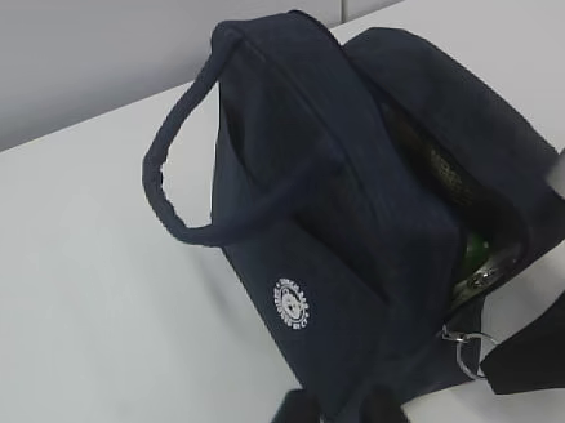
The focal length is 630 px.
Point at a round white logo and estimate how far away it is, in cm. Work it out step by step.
Pixel: (292, 303)
Endpoints: (281, 279), (301, 328)
Size in pixels = √((301 − 281)² + (328 − 279)²) = 53 px
Actual size ≈ 3.3 cm
Distance from the camera = focal length × actual size ÷ size in pixels = 630 × 3.3 ÷ 53 = 39.2 cm
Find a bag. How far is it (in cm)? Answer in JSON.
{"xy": [329, 236], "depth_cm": 33.5}
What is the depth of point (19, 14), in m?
0.550
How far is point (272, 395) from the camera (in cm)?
44.4
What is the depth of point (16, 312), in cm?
48.9
